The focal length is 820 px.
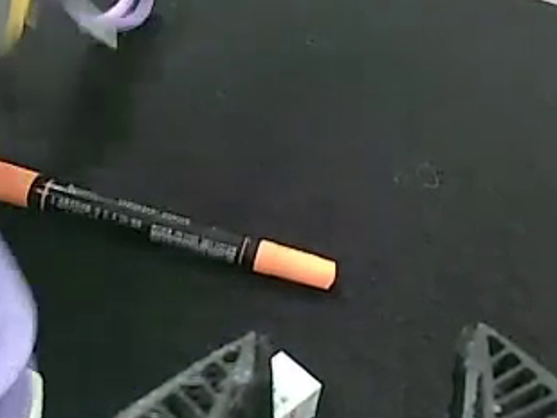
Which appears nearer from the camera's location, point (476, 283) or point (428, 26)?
point (476, 283)

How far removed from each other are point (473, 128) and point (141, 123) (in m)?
0.13

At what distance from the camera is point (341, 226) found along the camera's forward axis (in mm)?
276

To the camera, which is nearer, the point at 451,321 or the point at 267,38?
the point at 451,321

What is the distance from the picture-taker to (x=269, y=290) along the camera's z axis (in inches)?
10.06

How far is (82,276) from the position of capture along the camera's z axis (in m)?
0.25

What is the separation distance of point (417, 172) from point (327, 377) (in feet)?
0.32

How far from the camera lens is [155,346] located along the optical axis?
23.7 cm

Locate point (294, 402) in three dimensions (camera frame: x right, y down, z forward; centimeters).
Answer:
(0.4, 5.1, 21.4)

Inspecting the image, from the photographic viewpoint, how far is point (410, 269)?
26.7cm

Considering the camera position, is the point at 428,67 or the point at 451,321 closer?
the point at 451,321

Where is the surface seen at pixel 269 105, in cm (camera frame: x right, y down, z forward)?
(-0.3, -4.0, 31.2)

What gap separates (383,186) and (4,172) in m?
0.13

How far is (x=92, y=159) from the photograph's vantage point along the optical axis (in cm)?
28.3

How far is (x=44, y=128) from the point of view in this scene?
0.956ft

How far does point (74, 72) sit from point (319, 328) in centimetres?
14.1

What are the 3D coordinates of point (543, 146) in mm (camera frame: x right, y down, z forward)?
(105, -25, 316)

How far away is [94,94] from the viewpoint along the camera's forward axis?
12.03 inches

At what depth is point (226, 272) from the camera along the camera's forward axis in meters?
0.26

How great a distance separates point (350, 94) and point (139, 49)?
0.280 ft

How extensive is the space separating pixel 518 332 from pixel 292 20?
6.68 inches
